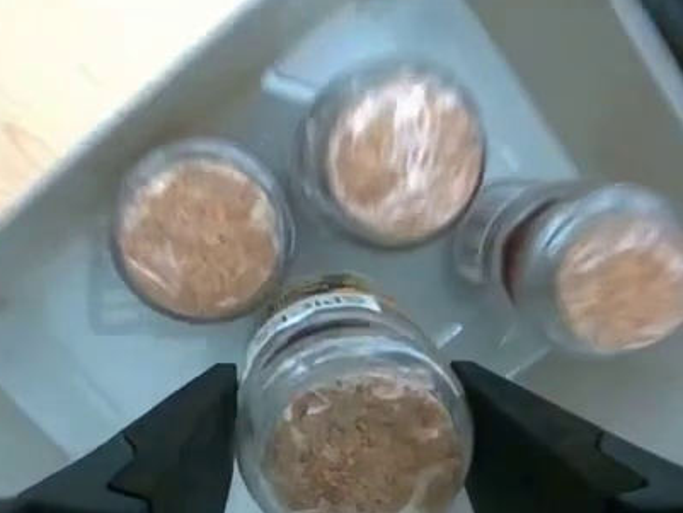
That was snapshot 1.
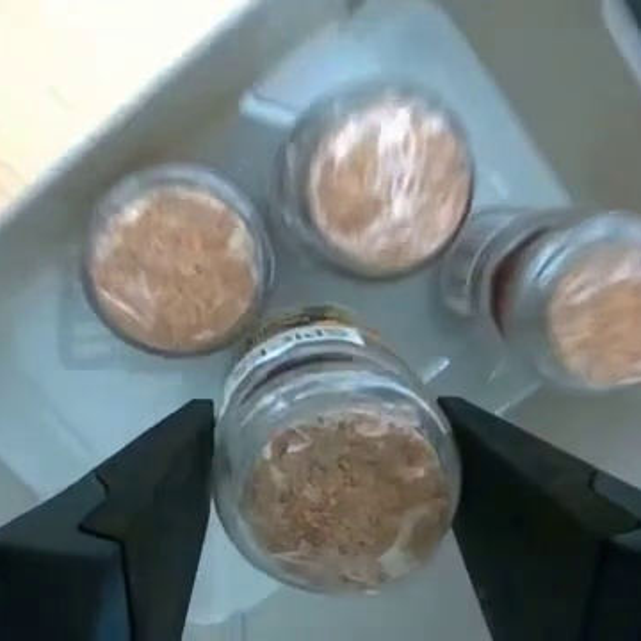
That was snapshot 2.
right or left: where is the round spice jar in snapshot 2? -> left
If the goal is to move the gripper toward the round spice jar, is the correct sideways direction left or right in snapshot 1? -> left
